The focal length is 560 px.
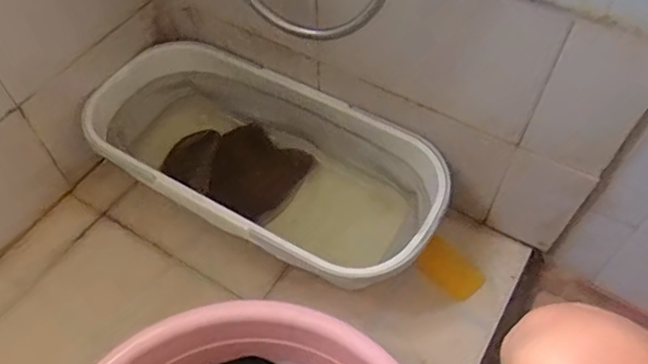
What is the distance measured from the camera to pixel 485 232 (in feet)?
2.825

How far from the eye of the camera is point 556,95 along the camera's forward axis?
0.623 metres

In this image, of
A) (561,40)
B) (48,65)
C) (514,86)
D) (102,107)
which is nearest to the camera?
(561,40)

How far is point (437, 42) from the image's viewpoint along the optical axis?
675 millimetres

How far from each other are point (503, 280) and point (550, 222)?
10.8cm

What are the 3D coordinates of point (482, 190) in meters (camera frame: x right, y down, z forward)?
(0.234, 0.012, 0.821)

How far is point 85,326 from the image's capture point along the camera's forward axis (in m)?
0.779

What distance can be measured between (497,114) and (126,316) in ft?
1.883

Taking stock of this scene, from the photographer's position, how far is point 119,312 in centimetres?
78.9

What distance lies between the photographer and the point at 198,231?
0.861 m

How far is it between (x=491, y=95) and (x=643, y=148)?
0.584 feet

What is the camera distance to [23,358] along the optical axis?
0.750 m

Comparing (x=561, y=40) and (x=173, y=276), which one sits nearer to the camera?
(x=561, y=40)

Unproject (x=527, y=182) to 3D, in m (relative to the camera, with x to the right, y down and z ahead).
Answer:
(0.277, 0.001, 0.761)

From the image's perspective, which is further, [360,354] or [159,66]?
[159,66]

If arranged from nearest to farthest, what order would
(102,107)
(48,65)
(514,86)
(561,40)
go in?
(561,40) < (514,86) < (48,65) < (102,107)

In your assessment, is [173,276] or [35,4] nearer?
[35,4]

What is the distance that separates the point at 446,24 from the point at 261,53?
12.50 inches

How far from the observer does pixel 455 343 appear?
764 mm

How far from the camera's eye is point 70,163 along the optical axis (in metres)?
0.877

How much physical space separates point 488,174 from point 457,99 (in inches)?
5.28

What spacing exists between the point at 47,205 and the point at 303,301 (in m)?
0.431

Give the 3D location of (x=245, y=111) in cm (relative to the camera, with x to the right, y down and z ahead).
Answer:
(-12.9, -11.7, 92.1)
